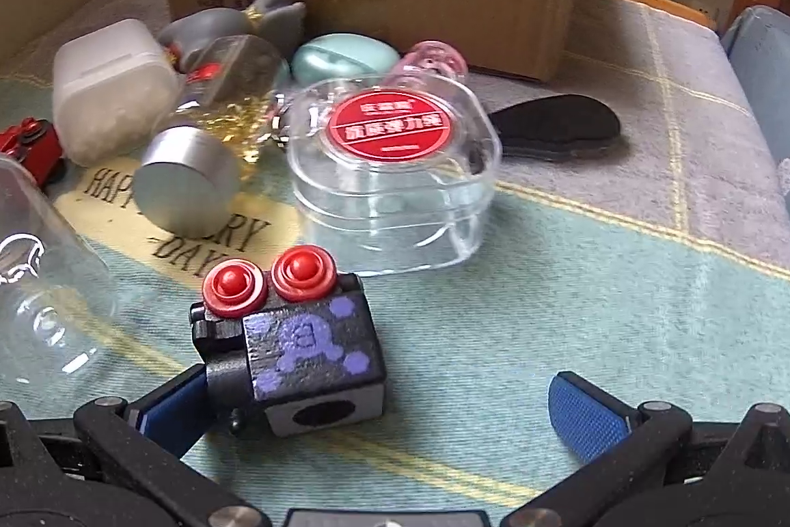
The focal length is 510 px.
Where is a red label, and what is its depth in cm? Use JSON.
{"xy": [387, 124], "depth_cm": 17.6}
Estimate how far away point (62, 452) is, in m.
0.08
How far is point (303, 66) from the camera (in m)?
0.25
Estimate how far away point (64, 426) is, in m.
0.08
